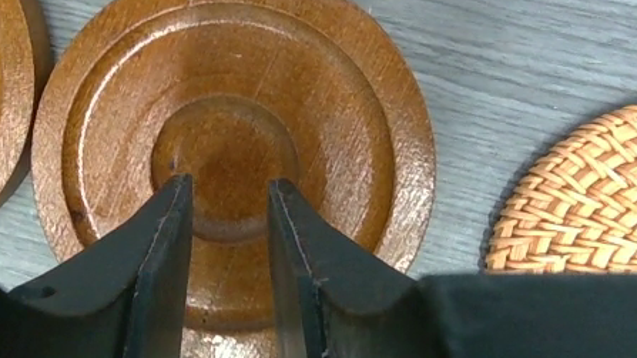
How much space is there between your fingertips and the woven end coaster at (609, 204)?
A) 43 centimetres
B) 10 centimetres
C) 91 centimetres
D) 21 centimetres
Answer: B) 10 centimetres
